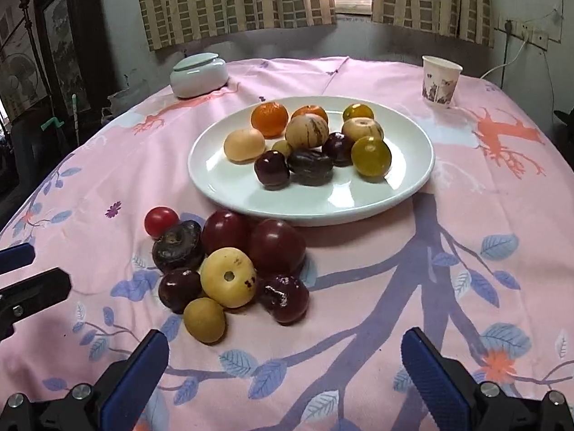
If a robot mixed up left and right and fetched what it thought was the right one of the red tomato at [160, 221] and the paper cup at [440, 79] in this image, which would it bring, the red tomato at [160, 221] or the paper cup at [440, 79]?
Answer: The red tomato.
To set a cup down right next to the pale green lidded jar at [198, 74], which side of the image should it go on, left or right?
Answer: Left.
To keep a tool well away from the pale yellow fruit at [228, 276], on which side of the paper cup at [440, 79] should it wait, left or right in the image?
Answer: Right.
Sweeping upward from the bottom border of the picture, would the pale green lidded jar at [198, 74] be reached before the dark brown fruit at [177, 245]?
Answer: No.
